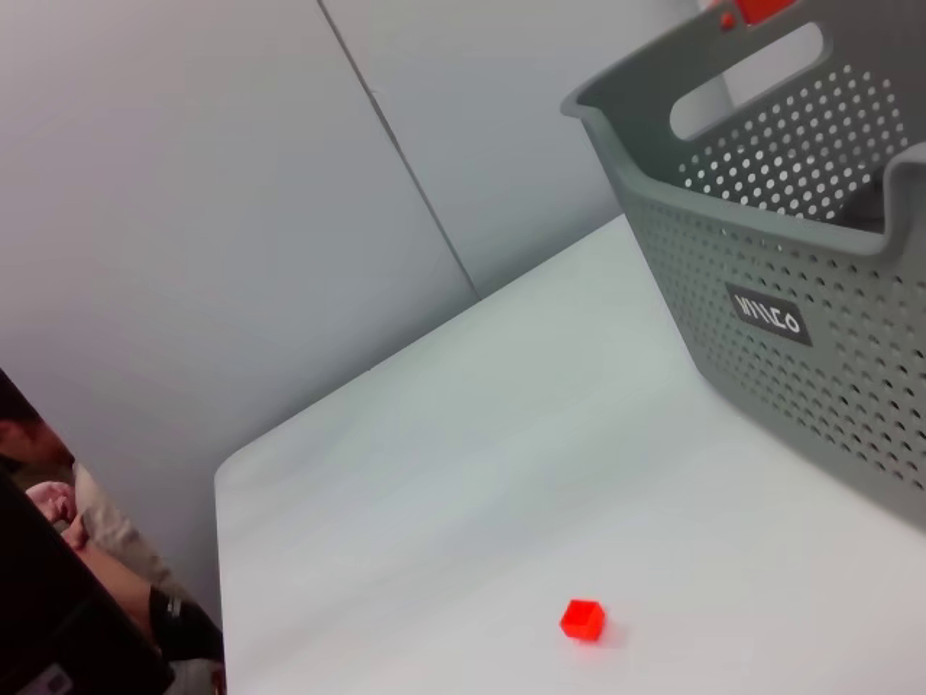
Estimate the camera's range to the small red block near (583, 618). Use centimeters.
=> Looks like 41.8 cm.
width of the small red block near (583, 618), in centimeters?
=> 1.8 cm, roughly.
